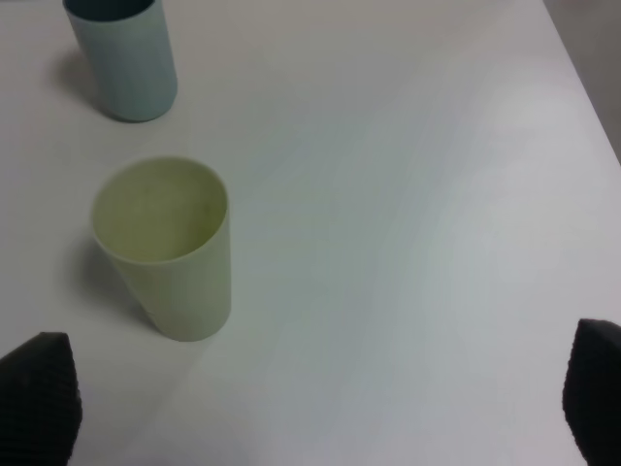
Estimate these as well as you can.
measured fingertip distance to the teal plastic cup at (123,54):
39.1 cm
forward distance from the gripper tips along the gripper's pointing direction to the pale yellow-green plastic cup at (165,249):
25.6 cm
